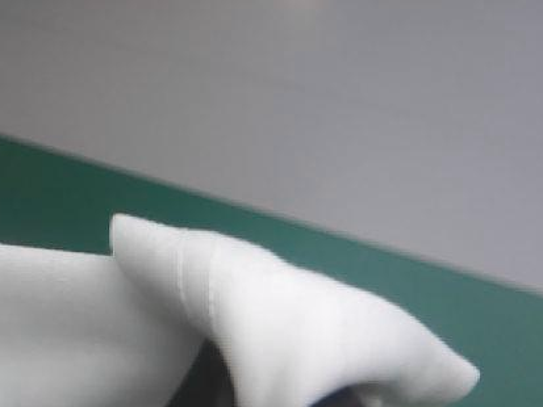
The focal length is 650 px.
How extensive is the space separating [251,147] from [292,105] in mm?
336

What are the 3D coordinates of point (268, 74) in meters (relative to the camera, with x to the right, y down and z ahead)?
(-0.012, -0.547, 2.745)

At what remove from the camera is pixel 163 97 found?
2.537 m

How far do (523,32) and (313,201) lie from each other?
1.755 m

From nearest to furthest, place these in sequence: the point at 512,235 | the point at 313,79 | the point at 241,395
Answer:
the point at 241,395 → the point at 512,235 → the point at 313,79

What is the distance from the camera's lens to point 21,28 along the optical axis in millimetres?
2851

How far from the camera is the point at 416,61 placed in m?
2.930

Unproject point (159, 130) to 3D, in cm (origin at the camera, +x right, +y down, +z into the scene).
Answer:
(-41.0, -26.8, 236.9)

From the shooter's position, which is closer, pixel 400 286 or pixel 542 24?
pixel 400 286

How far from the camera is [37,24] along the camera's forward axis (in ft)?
9.464

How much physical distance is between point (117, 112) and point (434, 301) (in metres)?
1.925

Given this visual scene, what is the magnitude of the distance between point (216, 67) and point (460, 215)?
1211mm

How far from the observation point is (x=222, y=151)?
7.561 ft

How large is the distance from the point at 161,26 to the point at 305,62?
695mm

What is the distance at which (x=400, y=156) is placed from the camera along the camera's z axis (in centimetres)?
237.1

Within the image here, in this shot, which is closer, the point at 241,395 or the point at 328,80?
the point at 241,395

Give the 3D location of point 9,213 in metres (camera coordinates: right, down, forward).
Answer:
(-0.309, 0.012, 0.760)

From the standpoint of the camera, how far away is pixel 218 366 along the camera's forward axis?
0.102 m

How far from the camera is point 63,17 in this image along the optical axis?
2.958 meters

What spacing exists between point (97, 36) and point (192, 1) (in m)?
0.563

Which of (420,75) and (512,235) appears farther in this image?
(420,75)

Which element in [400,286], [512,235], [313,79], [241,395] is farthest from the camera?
[313,79]

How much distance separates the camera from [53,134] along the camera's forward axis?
2.289m
